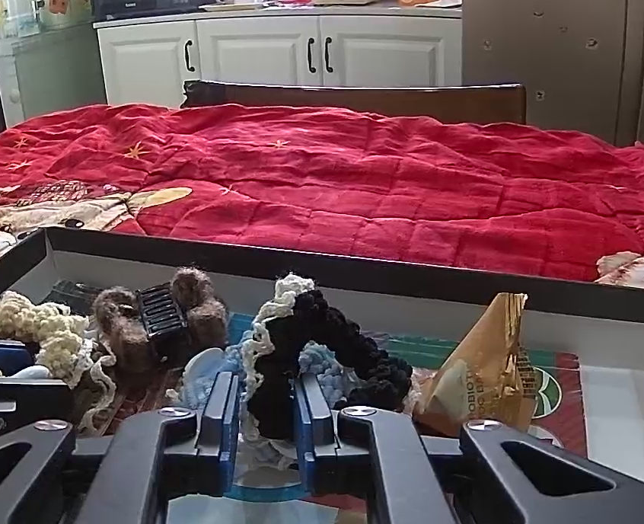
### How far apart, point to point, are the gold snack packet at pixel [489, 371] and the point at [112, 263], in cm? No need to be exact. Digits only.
19

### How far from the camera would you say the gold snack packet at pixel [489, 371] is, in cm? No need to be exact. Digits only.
18

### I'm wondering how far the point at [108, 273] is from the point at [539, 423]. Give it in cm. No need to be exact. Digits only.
22

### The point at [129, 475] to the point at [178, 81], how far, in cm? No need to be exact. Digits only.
206

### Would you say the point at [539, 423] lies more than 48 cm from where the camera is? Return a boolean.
false

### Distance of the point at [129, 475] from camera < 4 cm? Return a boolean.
false

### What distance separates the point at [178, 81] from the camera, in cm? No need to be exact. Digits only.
194

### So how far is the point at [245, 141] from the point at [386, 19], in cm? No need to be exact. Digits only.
132

